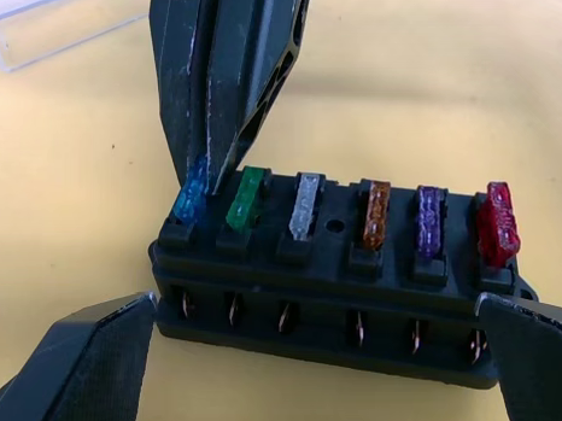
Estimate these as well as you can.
**Question:** Quick check: width of the small black slotted fuse box, in inches? Reply in plain English.
**Answer:** Looks like 1.9 inches.

**Question:** What size is the small black slotted fuse box along its longest edge, in inches? Reply in plain English.
**Answer:** close to 3.7 inches

**Question:** In the actual world, the green fuse @ (243, 212) is how far from the small black slotted fuse box @ (363, 274), in inches? Reply in plain English.
**Answer:** It's about 1.3 inches.

